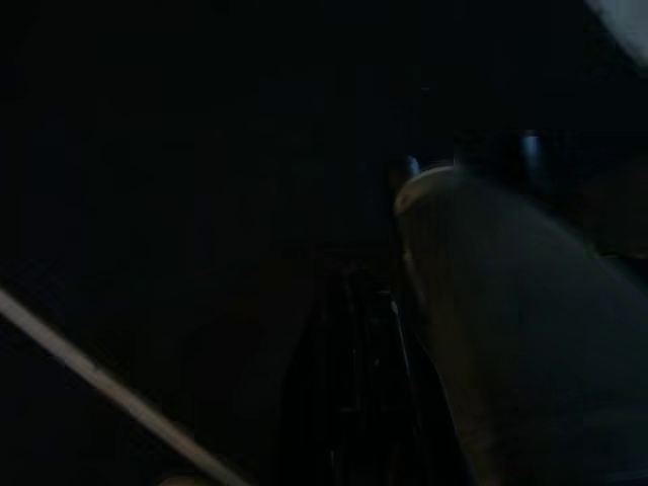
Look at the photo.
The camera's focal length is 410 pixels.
The photo places the surface at (301, 137) at a depth of 538 mm.
Of the surface at (415, 435) and the surface at (618, 39), the one nearer the lens is the surface at (415, 435).
Along the camera's viewing axis, the surface at (441, 16) is 526 mm out.
Measured in 3D, the distance from the surface at (608, 33) to the surface at (301, 137) is 425 mm.
The estimated depth of the surface at (608, 33) from the camera is 537 mm.
The 3D distance between the surface at (618, 39) and the surface at (415, 435) comes to 671 mm.
